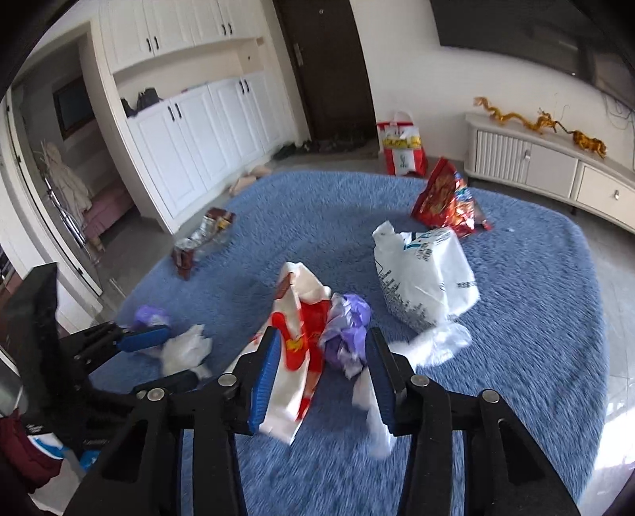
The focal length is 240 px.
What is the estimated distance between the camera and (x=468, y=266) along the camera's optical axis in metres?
0.168

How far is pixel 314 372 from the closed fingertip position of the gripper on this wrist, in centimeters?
5.4

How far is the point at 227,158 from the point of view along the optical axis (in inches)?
70.31

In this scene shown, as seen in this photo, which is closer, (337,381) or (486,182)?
(337,381)

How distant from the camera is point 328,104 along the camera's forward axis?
200.0cm

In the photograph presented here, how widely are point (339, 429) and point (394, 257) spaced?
0.133 m

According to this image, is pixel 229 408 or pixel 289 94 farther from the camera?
pixel 289 94

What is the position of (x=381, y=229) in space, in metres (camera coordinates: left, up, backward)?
(-0.053, 0.038, -0.217)

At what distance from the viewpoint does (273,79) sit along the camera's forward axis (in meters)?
1.797

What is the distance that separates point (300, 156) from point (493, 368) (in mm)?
2196

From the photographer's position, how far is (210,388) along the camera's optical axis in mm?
68

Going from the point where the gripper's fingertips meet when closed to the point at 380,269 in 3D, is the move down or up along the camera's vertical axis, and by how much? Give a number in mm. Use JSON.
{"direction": "up", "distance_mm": 37}

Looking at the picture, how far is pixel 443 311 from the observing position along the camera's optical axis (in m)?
0.158

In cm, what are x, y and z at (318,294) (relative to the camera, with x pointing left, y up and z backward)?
(0.3, -1.9, -19.6)

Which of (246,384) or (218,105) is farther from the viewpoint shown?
(218,105)

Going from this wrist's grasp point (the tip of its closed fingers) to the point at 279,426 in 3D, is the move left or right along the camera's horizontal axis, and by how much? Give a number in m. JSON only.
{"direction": "left", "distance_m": 0.030}

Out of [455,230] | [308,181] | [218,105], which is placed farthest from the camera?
[218,105]

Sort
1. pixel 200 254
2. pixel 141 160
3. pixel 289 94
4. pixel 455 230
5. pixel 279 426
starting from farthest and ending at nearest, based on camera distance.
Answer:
pixel 289 94 → pixel 141 160 → pixel 200 254 → pixel 455 230 → pixel 279 426

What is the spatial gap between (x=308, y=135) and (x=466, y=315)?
2.604 metres

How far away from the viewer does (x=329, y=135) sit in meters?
2.250

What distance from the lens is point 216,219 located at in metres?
0.326

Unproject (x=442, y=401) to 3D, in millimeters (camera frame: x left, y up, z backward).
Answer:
(-37, -41, -62)

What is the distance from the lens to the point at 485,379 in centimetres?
13.3

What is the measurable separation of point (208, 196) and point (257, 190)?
1597 mm

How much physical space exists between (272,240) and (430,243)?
0.203 meters

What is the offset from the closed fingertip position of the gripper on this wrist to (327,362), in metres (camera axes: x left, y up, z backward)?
(-0.002, -0.033, -0.047)

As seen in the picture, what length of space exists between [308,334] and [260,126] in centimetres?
233.1
